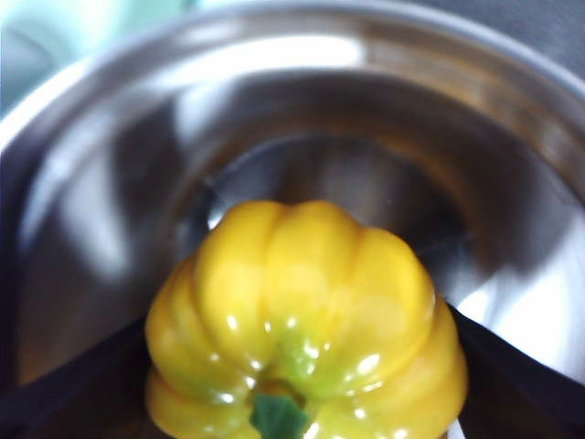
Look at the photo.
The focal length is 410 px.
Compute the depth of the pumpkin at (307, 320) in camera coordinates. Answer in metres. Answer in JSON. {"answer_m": 0.073}
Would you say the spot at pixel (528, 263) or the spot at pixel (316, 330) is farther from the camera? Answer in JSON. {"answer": "spot at pixel (528, 263)"}
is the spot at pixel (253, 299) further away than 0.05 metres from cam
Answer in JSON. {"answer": true}
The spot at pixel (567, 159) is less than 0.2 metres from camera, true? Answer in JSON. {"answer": true}
